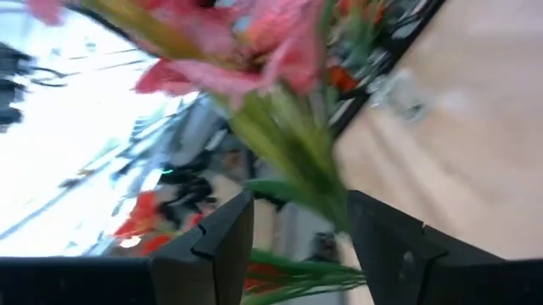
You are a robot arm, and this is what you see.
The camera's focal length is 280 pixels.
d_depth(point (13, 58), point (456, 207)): 203.4 centimetres
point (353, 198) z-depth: 9.9 centimetres
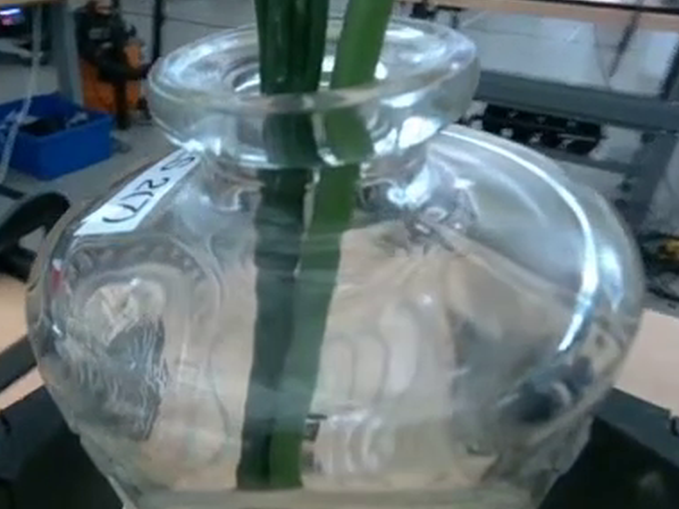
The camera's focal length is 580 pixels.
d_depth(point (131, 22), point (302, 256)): 298.2 centimetres
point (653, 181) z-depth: 232.2 centimetres
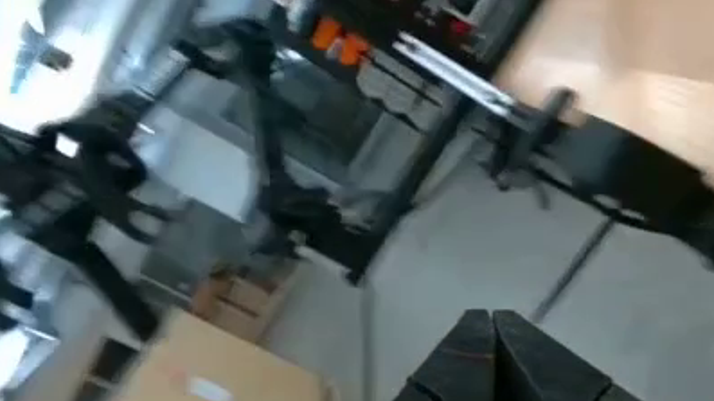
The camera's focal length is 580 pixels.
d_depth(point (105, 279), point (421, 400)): 49.0 centimetres
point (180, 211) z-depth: 503.0 centimetres
